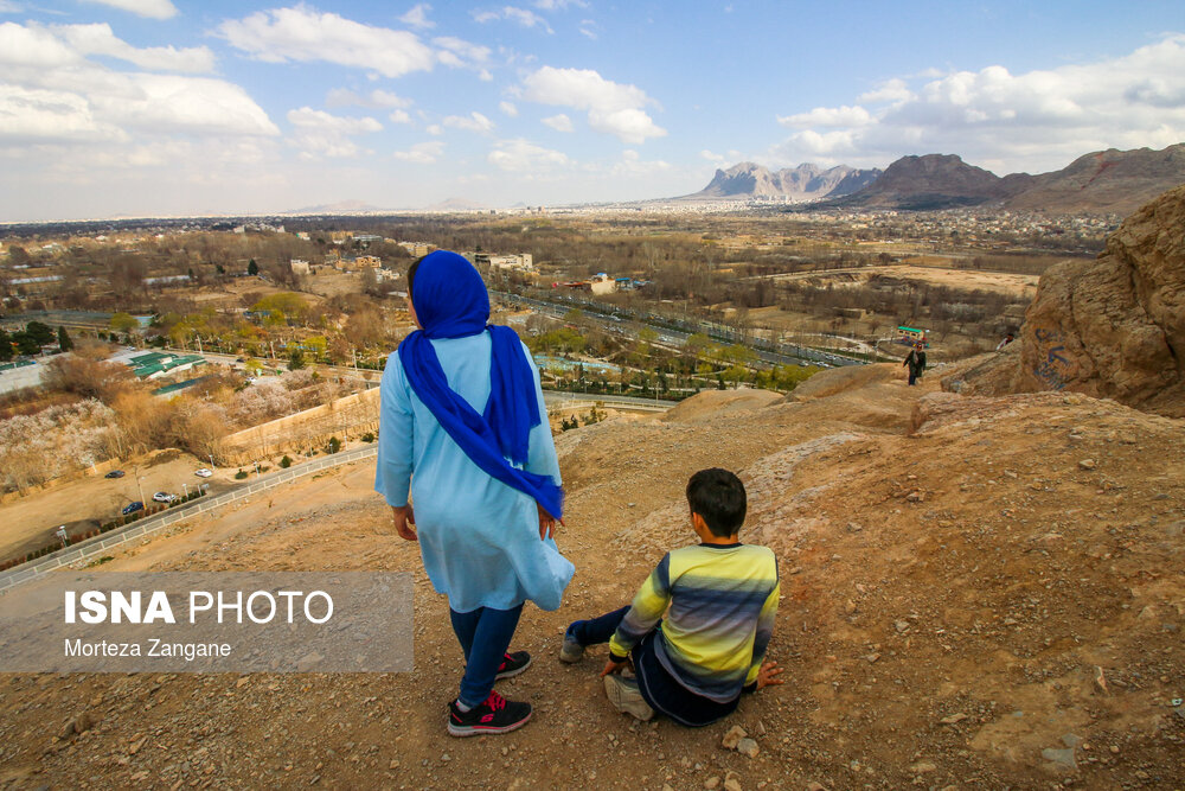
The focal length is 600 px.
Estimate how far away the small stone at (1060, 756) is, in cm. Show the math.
Endpoints: (1041, 756), (1076, 756)
True span ≈ 10.8 cm
Apparent span = 1076 - 1041 = 35 px
Distance = focal length × true span / apparent span = 600 × 10.8 / 35 = 185.1 cm
